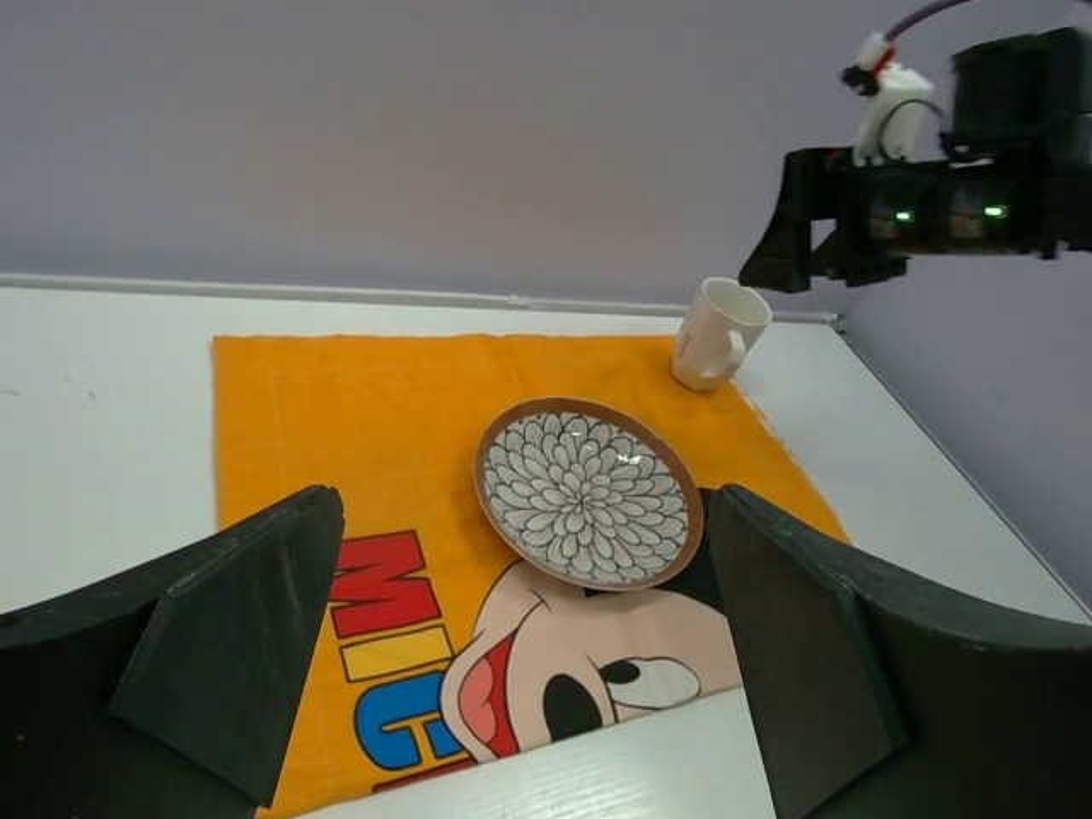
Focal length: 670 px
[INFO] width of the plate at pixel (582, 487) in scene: 20.3cm.
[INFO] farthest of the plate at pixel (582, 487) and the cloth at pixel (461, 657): The plate.
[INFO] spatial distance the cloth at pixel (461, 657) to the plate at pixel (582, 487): 19.5cm.
